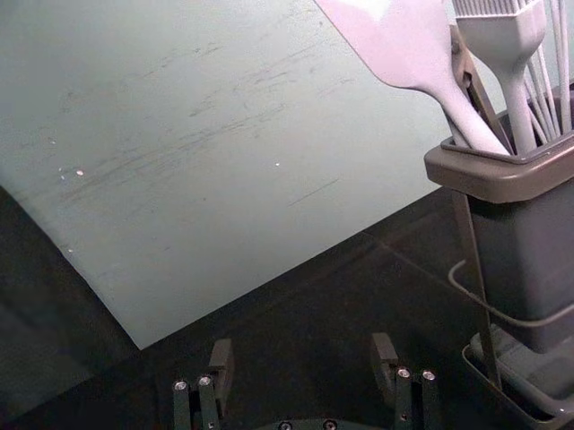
Please verify whether the lens is less than 20 centimeters from pixel [376, 34]. Reply YES or NO. YES.
Distance from camera to pixel [476, 355]: does it exceed 40 centimeters? Reply YES or NO. NO.
From this vantage point, how far off is pixel [260, 315] (cm)? Tell me briefly. 38.8 centimeters, roughly.
At what distance from the camera does pixel [149, 397] appear (cm)? Tell me briefly. Maybe 35.2 centimeters.
How much distance separates the camera from pixel [83, 274] (cm)? Tell me briefly. 65.0 centimeters.
Measure how far pixel [476, 355] and pixel [223, 256] are from each other. Give it in cm. Tell me briefly. Straight line: 54.4 centimeters.
